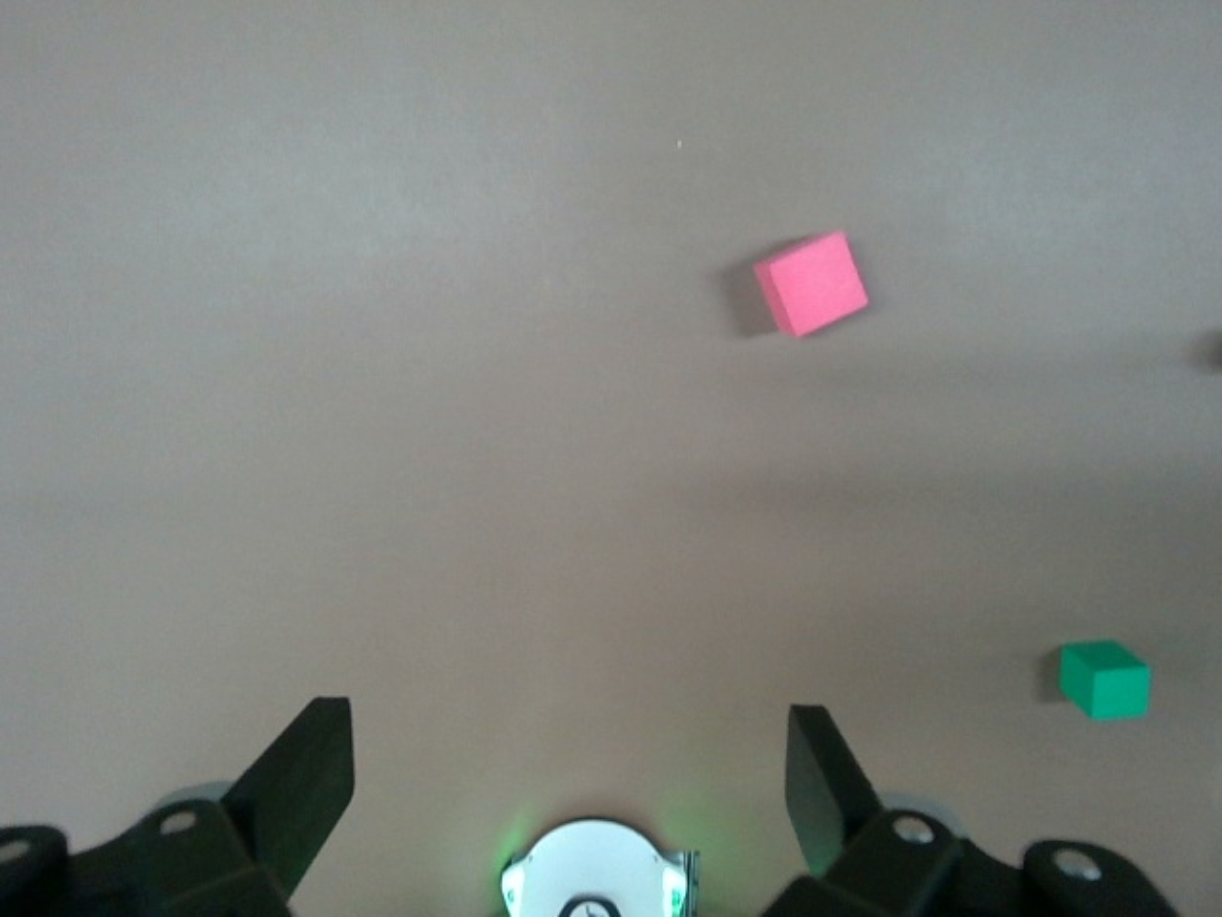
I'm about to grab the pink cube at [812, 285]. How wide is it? Roughly 7 centimeters.
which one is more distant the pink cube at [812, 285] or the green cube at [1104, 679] the green cube
